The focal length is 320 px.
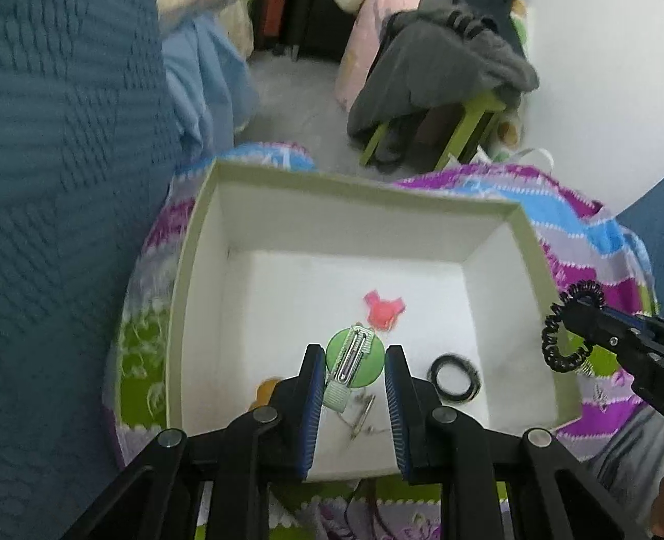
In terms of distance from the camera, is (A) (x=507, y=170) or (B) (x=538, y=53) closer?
(A) (x=507, y=170)

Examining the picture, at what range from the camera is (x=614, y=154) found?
0.466 metres

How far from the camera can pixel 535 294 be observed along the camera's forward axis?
0.681ft

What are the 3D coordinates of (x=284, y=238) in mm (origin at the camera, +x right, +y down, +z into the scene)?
(-40, -26, 263)

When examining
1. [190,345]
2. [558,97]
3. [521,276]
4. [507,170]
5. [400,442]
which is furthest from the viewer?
[558,97]

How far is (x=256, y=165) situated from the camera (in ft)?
0.619

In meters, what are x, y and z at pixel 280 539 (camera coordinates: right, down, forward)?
(-0.029, 0.133, 0.114)

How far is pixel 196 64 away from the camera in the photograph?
0.288 metres

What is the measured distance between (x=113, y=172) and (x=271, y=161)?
15.1cm

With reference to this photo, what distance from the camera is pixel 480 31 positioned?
1.720 feet

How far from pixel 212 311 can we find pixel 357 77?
1.053 meters

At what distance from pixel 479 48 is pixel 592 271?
536mm

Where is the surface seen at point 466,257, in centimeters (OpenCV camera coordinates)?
(13.5, -1.2, 30.0)

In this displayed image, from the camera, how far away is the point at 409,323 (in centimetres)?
27.5

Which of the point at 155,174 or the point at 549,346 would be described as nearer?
the point at 549,346

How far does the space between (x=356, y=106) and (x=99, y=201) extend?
86.9cm

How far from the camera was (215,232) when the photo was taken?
214 millimetres

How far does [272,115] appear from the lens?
1047mm

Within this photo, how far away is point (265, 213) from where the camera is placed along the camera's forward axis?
0.760 ft

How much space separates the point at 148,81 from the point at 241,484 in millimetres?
257

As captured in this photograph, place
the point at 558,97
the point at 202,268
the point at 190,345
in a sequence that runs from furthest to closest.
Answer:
the point at 558,97
the point at 202,268
the point at 190,345

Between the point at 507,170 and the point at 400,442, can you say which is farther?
the point at 507,170

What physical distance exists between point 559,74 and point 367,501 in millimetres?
1028
